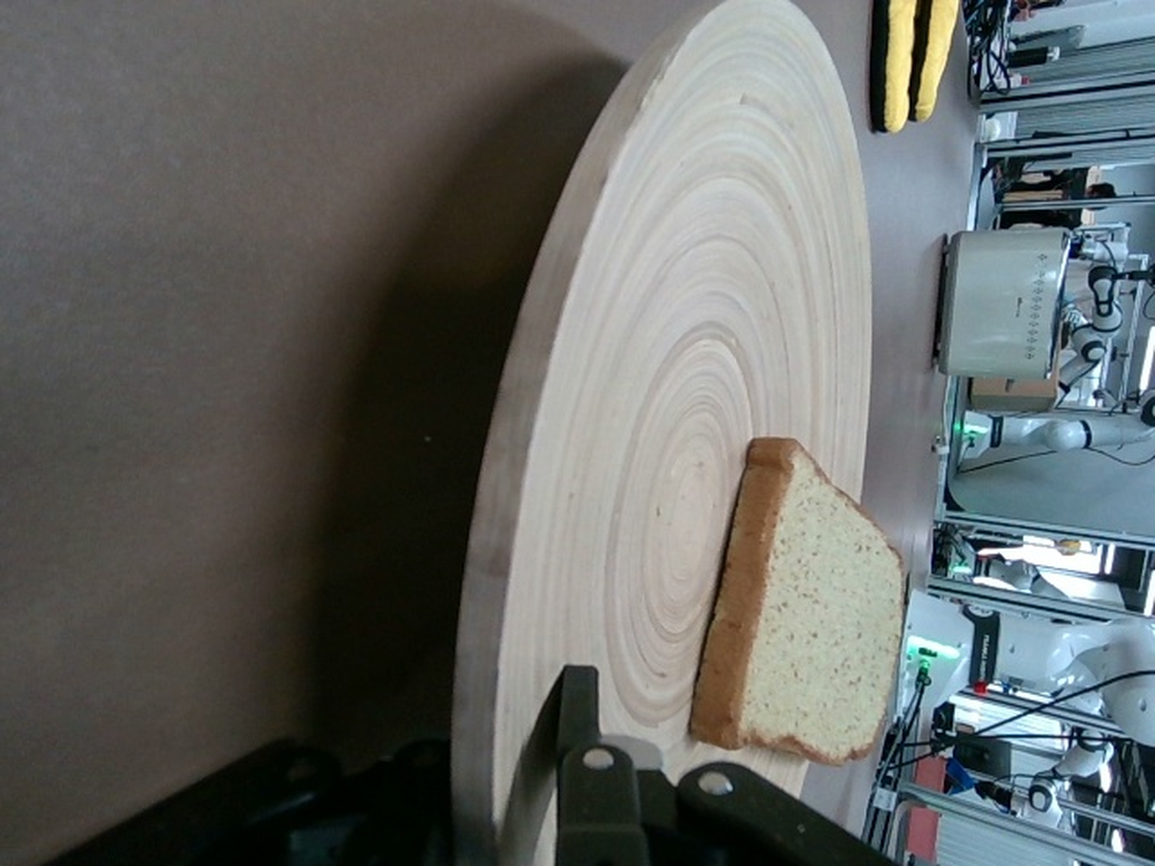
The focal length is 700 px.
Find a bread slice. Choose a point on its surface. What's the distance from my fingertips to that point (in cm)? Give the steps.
Where the fingertips would meet: at (539, 705), depth ≈ 16.4 cm
Bread slice: at (800, 663), depth ≈ 26.2 cm
Forward = object depth − fingertip depth = 26.2 − 16.4 = 9.8 cm
Right of the fingertips ≈ 9.2 cm
Down from the fingertips ≈ 2.1 cm
Total distance = √(forward² + right² + down²) = √(9.8² + 9.2² + 2.1²) = 13.6 cm
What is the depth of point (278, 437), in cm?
10.6
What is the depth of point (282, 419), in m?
0.11
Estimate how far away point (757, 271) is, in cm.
22.1
